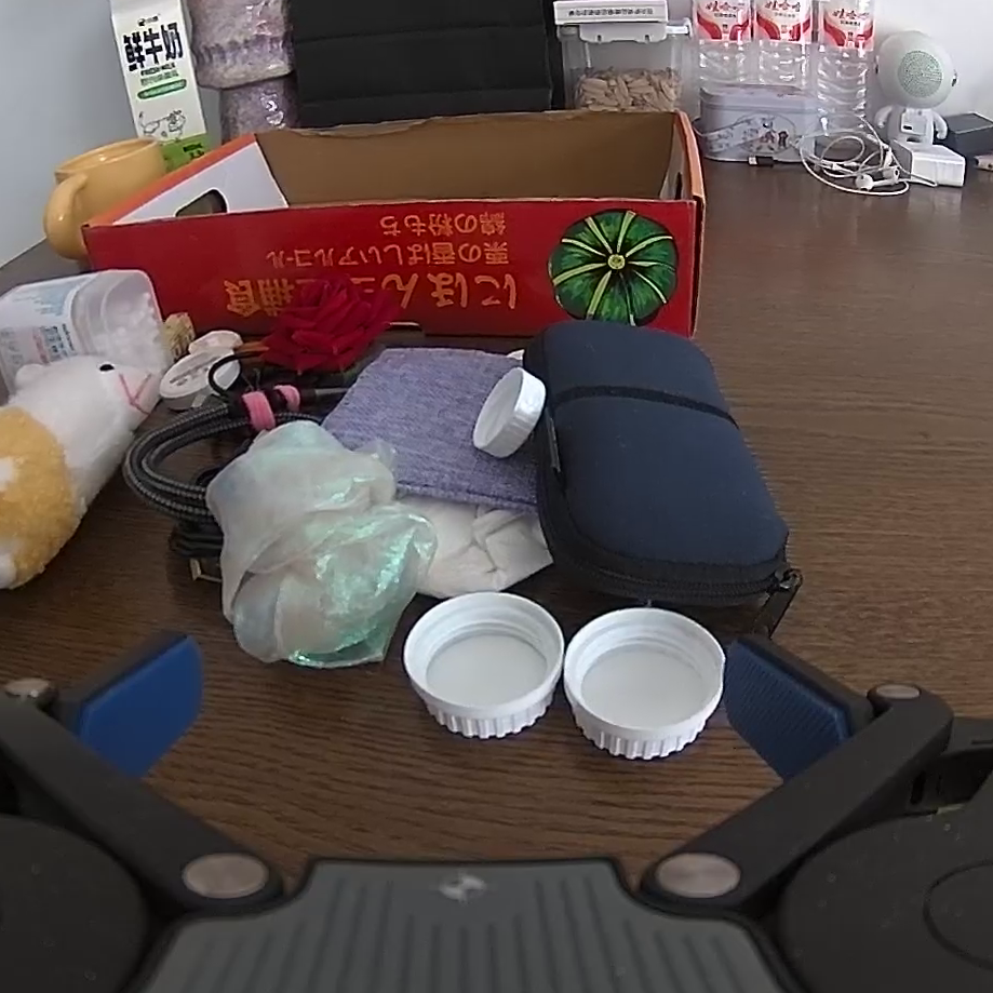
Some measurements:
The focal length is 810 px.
I'm curious how wide the plastic bag located at (322, 565) is. Answer in mm. Leave out the unit.

58

Which is nearer to the camera, would you say: the plastic bag located at (322, 565) or the red cardboard box?

plastic bag

the navy case vs the purple cloth, which is further away

purple cloth

